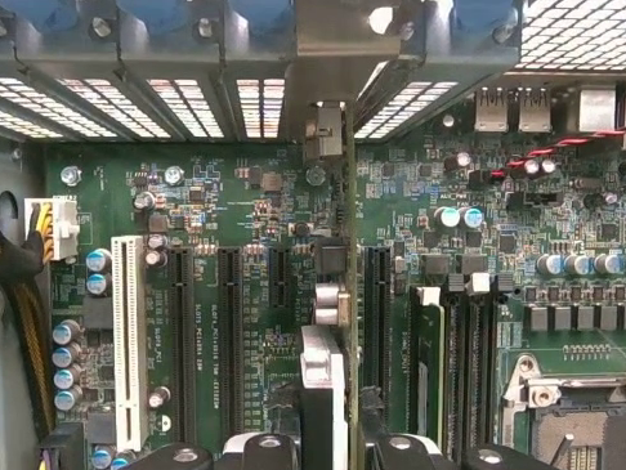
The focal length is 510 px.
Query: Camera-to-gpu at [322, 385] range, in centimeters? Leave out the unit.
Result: 13.6
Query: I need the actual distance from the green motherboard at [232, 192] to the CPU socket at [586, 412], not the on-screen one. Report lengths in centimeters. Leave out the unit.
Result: 18.3
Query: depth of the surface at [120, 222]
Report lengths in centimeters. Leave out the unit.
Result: 20.7
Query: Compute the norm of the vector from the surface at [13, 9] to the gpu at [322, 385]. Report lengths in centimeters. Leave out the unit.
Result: 10.9
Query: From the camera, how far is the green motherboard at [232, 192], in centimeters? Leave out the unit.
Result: 21.1
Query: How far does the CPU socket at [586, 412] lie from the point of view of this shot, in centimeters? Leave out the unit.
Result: 22.5
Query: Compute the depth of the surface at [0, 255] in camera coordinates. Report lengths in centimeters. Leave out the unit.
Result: 14.1
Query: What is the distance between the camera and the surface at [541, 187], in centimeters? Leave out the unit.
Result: 21.9
